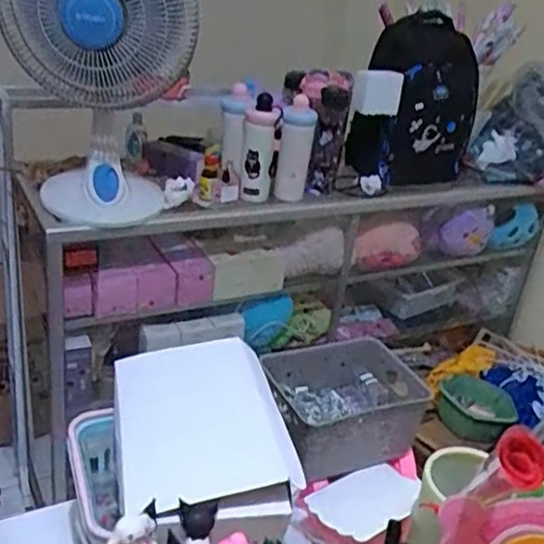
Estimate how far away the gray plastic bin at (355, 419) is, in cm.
63.9
